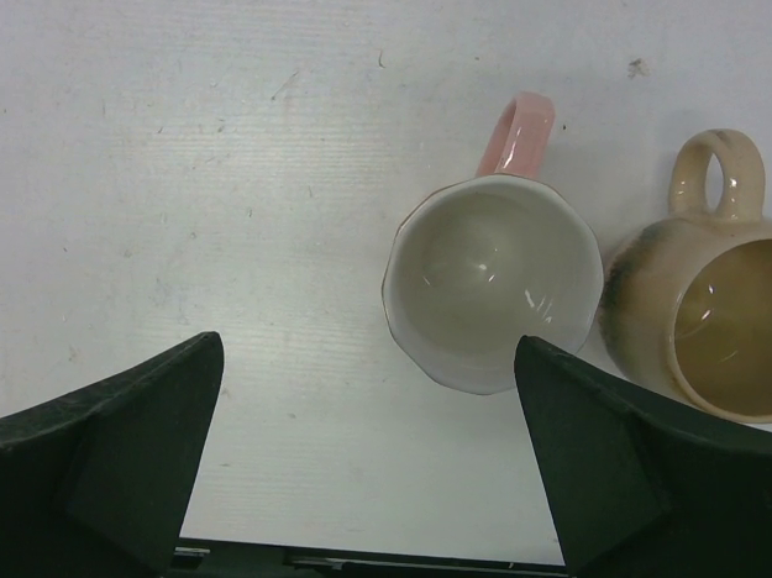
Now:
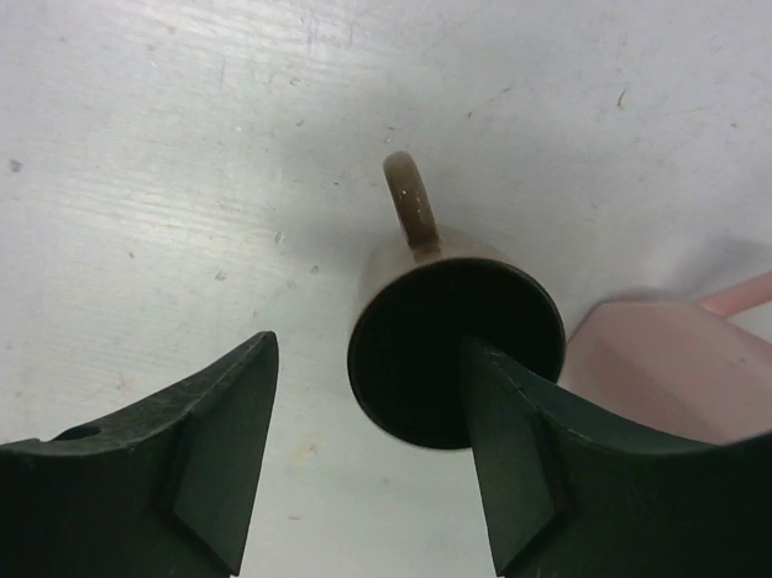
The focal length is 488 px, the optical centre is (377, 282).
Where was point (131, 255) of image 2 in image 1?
[66, 249]
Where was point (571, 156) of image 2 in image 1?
[357, 109]
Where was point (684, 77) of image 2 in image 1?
[423, 34]
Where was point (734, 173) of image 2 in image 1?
[493, 93]
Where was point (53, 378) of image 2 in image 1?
[25, 358]
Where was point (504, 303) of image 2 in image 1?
moved
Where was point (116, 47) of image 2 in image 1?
[37, 108]
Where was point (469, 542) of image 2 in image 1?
[388, 474]
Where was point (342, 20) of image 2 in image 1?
[172, 57]
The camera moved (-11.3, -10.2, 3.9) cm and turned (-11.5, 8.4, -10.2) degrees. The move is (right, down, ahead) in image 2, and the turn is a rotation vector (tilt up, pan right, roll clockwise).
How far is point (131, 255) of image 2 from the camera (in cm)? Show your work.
Same point in image 1: (66, 249)
Lens distortion: small
With the camera's turn undone = (66, 249) rotated by (11.5, -8.4, 10.2) degrees = (-43, 66)
Parallax in y = 66 − 255 = -189 px
Pixels from centre = 66 − 282 = -216 px
Depth = (focal length × move down − pixels from centre × move ahead) / parallax = (488 × (-10.2) − (-216) × 3.9) / (-189) = (-4977.6 − (-842.4)) / (-189) = -4135.2 / (-189) = 21.9 cm
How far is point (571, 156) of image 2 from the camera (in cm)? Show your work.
Same point in image 1: (357, 109)
Lens distortion: small
With the camera's turn undone = (357, 109) rotated by (11.5, -8.4, 10.2) degrees = (323, -22)
Parallax in x = 323 − 571 = -248 px
Pixels from centre = 323 − 377 = -54 px
Depth = (focal length × move right − pixels from centre × move ahead) / parallax = (488 × (-11.3) − (-54) × 3.9) / (-248) = (-5514.4 − (-210.6)) / (-248) = -5303.8 / (-248) = 21.4 cm
